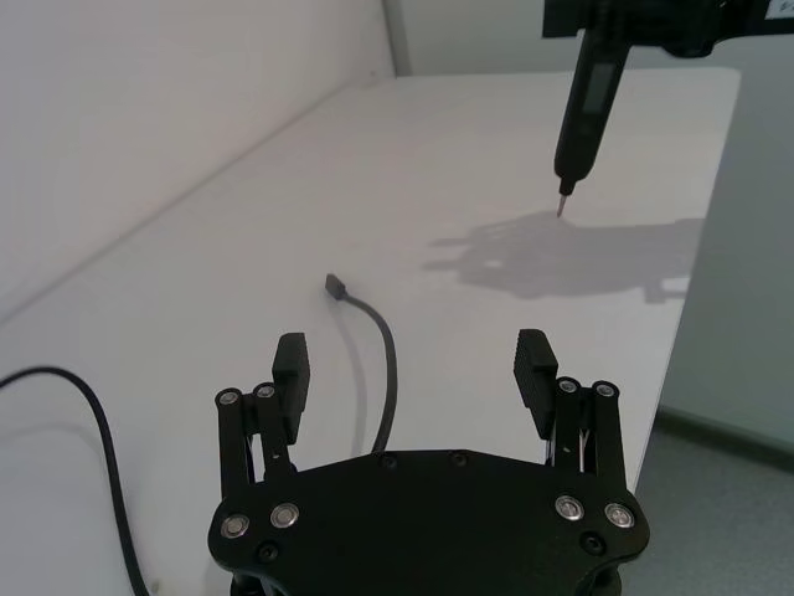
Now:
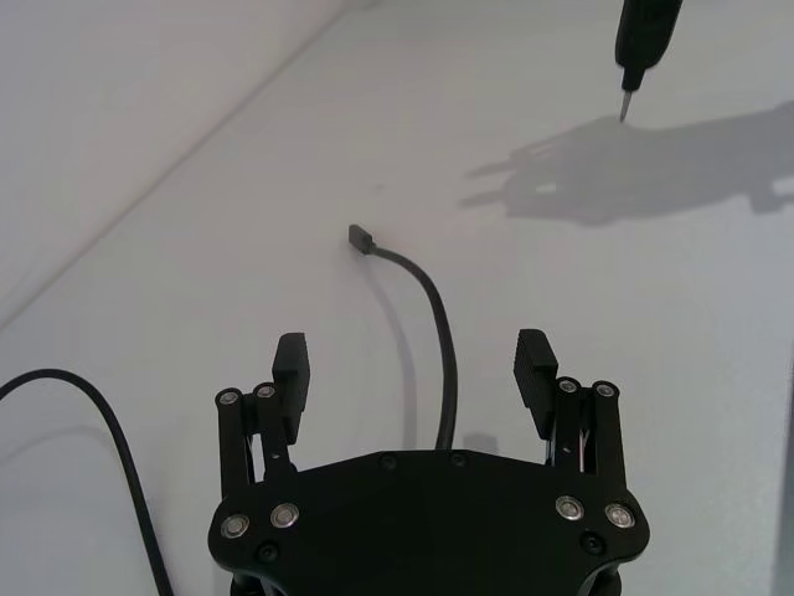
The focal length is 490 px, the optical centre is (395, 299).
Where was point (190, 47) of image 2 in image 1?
[208, 103]
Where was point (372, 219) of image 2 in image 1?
[344, 270]
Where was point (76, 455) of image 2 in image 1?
[61, 446]
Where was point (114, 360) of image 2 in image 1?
[105, 368]
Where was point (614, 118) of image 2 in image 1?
[553, 213]
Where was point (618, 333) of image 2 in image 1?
hidden
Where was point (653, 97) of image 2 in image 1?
[587, 200]
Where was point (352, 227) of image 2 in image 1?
[329, 276]
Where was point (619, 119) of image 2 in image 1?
[557, 215]
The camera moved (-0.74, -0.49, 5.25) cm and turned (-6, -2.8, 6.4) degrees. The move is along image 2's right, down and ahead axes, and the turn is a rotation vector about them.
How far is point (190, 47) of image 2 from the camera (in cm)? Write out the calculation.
Same point in image 1: (208, 103)
Lens distortion: small
With the camera's turn undone = (208, 103) rotated by (6, 2.8, -6.4) degrees = (203, 67)
Shift in y = 67 - 47 = 20 px
Pixels from centre = 67 - 299 = -232 px
Depth = (focal length × move down - pixels from centre × move ahead) / shift = (490 × (-0.49) - (-232) × 5.25) / 20 = (-240.1 - (-1218)) / 20 = 977.9 / 20 = 48.9 cm
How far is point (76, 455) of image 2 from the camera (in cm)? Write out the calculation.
Same point in image 1: (61, 446)
Lens distortion: small
With the camera's turn undone = (61, 446) rotated by (6, 2.8, -6.4) degrees = (118, 421)
Shift in x = 118 - 76 = 42 px
Pixels from centre = 118 - 395 = -277 px
Depth = (focal length × move right - pixels from centre × move ahead) / shift = (490 × (-0.74) - (-277) × 5.25) / 42 = (-362.6 - (-1454.25)) / 42 = 1091.65 / 42 = 26.0 cm
